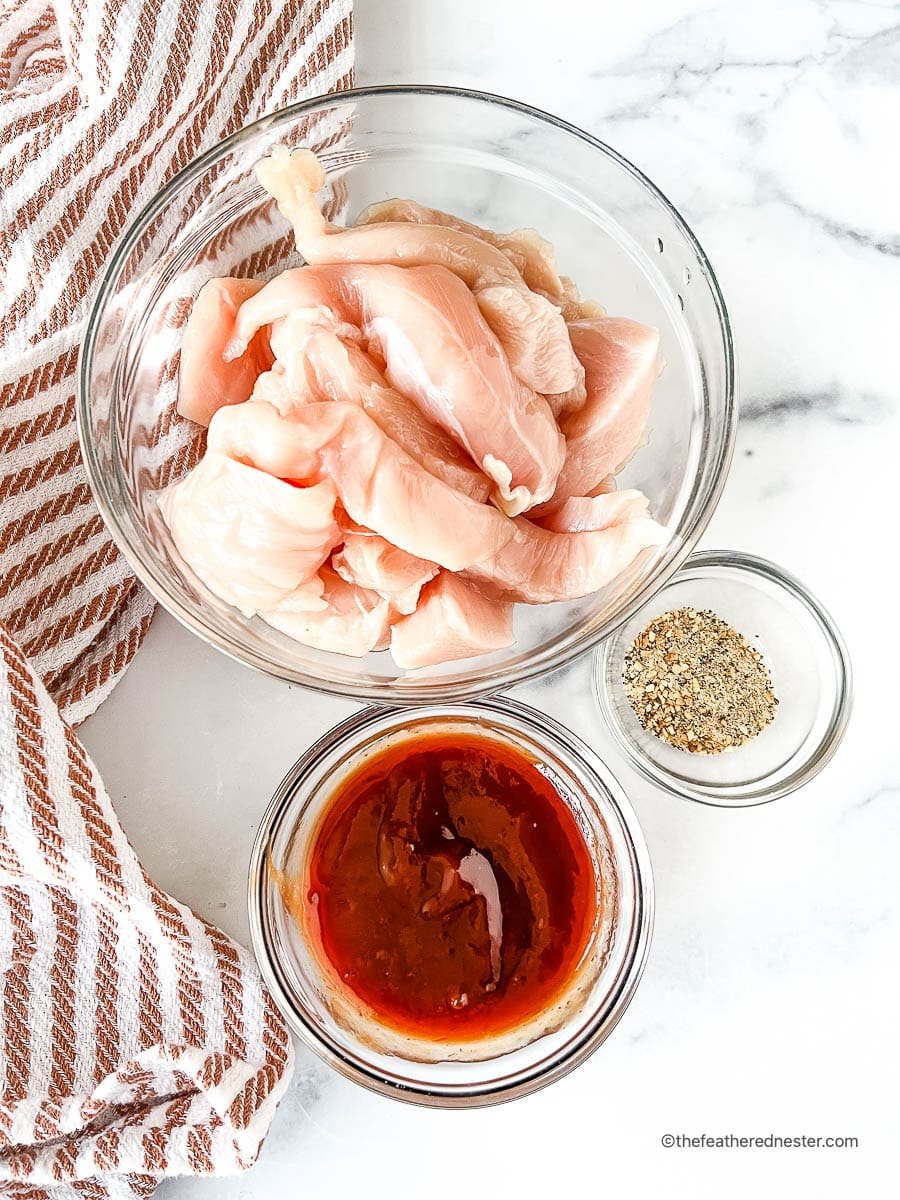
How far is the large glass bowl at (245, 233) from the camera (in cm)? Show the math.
Edge pixels: (78, 394), (737, 394)
Real size ≈ 19.4 cm
Size in pixels = 737 - 78 = 659 px
Focal length ≈ 1160 px
Distance from the camera = focal length × real size / size in pixels = 1160 × 19.4 / 659 = 34.1 cm
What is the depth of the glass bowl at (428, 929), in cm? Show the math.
Edge pixels: (453, 705), (453, 1107)
Real size ≈ 12.8 cm
Size in pixels = 1107 - 705 = 402 px
Distance from the camera = focal length × real size / size in pixels = 1160 × 12.8 / 402 = 36.9 cm
